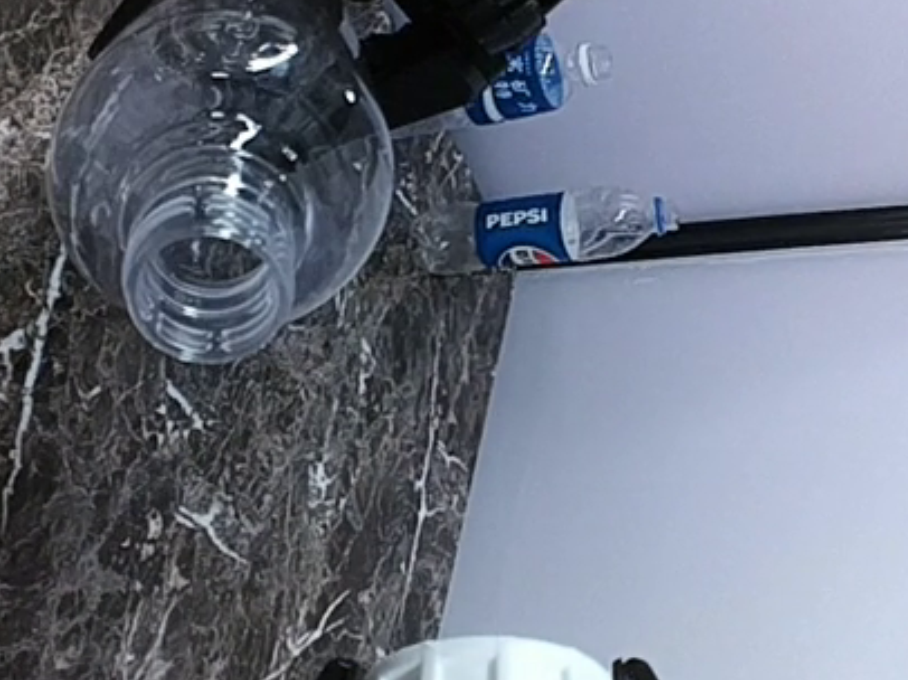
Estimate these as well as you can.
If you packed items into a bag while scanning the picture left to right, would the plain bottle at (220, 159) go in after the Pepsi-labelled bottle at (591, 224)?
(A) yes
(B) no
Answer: (B) no
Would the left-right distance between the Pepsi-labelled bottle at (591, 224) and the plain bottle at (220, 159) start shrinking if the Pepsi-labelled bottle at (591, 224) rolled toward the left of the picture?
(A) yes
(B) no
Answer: (A) yes
